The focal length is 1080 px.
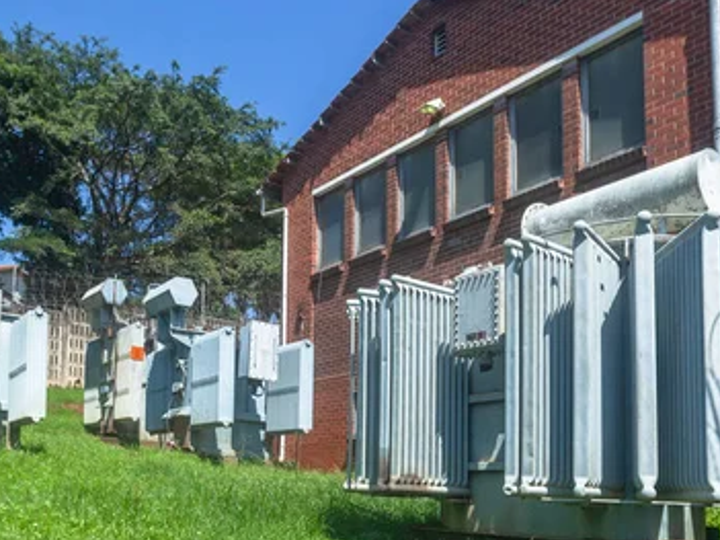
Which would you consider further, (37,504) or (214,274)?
(214,274)

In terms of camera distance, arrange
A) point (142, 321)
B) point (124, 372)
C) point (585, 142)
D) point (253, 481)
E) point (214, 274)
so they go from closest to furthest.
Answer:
1. point (253, 481)
2. point (585, 142)
3. point (124, 372)
4. point (142, 321)
5. point (214, 274)

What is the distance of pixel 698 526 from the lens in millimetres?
6191

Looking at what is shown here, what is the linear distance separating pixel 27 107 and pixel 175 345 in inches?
767

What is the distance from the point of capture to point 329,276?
1786 centimetres

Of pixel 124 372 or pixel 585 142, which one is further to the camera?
pixel 124 372

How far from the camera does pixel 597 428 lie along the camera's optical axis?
585 centimetres

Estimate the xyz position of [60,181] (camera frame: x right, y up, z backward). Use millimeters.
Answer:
(-9379, 2764, -33340)

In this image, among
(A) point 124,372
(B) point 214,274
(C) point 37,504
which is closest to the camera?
(C) point 37,504

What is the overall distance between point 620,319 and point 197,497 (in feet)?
12.9

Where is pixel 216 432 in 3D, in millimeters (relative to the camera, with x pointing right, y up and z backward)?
(-1989, -2245, -14823)

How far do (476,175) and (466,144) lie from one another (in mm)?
563

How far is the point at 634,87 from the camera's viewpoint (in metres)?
12.2

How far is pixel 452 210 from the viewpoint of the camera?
1493 cm

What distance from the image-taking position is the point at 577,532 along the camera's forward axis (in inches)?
252

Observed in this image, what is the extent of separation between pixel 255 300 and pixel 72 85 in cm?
956

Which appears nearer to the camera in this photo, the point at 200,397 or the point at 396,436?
the point at 396,436

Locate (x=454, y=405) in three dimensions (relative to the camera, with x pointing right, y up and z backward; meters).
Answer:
(0.63, -0.91, -7.27)

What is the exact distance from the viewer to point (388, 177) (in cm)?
1659

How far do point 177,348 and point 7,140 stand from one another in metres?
20.0

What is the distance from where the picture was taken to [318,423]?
1739cm

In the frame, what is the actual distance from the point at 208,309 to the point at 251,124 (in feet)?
23.7

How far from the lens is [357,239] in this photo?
56.7 feet
